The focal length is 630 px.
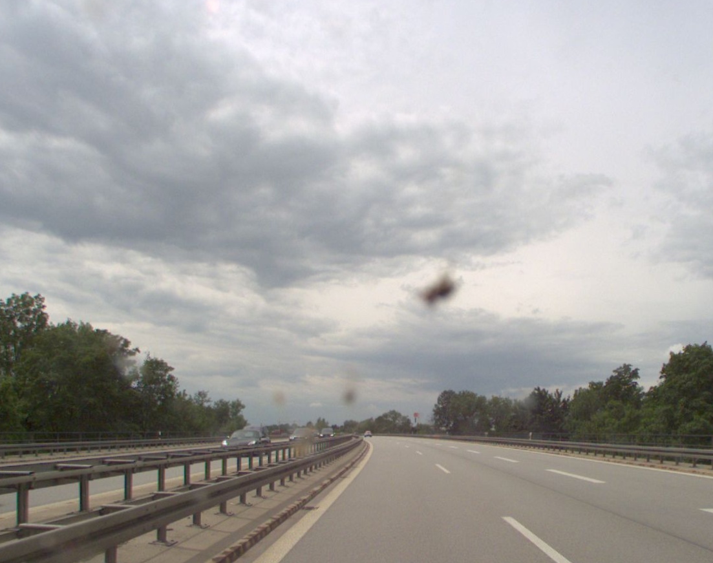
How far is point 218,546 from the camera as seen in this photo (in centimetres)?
712

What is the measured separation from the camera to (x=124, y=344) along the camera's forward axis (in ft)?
244

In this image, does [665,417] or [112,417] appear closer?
[665,417]

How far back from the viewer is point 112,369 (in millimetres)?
63804

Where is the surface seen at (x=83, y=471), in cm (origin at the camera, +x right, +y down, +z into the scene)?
(-353, 244, 807)

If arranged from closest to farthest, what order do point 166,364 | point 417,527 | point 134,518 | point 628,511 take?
point 134,518
point 417,527
point 628,511
point 166,364

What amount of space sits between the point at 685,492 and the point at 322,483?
8.89 metres

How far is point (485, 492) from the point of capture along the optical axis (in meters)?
13.8

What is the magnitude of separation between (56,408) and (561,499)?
56.3 m

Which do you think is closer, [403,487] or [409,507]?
[409,507]

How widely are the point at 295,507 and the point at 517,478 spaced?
8.56 meters

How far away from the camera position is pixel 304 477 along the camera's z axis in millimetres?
17355

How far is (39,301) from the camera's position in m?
70.7

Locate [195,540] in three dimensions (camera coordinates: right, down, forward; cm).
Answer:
(-197, 310, 732)

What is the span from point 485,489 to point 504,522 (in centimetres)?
553

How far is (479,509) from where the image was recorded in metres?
10.8

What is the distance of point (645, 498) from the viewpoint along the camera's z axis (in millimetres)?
11785

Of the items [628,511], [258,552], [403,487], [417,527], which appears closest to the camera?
[258,552]

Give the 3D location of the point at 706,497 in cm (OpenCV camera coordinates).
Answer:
(712, 424, 1168)

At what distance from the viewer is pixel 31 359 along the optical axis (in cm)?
5985

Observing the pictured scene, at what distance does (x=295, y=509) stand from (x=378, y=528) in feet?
9.84

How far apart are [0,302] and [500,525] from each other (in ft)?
228

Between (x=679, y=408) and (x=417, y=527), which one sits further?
(x=679, y=408)
